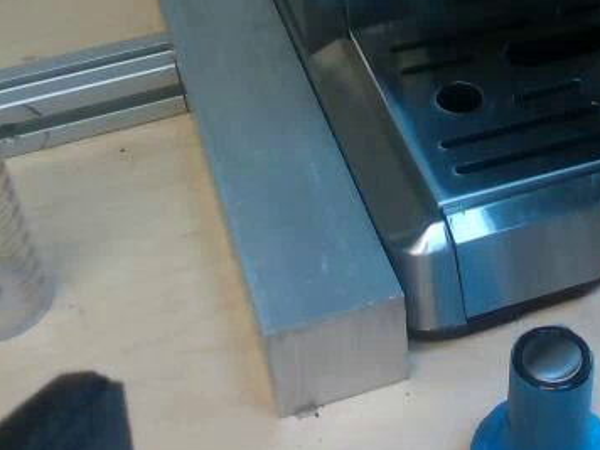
Prompt: please estimate depth for the thick aluminium bar at (267, 176)
Measure in inches. No need to be exact.
Response: 15

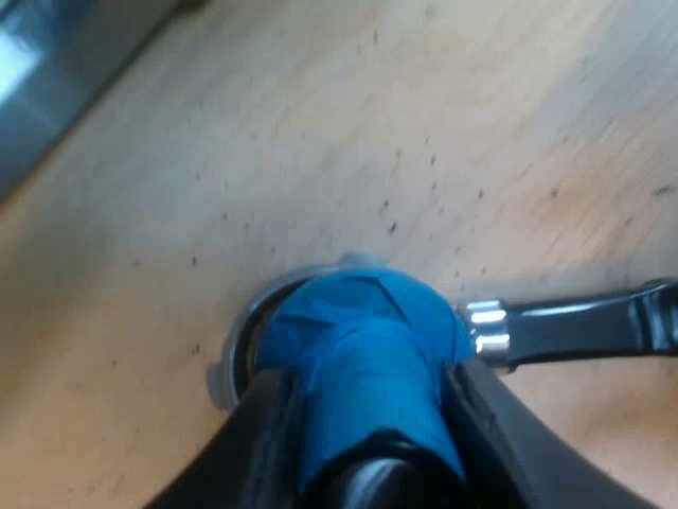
Prompt: please estimate depth for the blue tamper at (361, 338)
Measure in inches. No need to be exact.
Response: 5

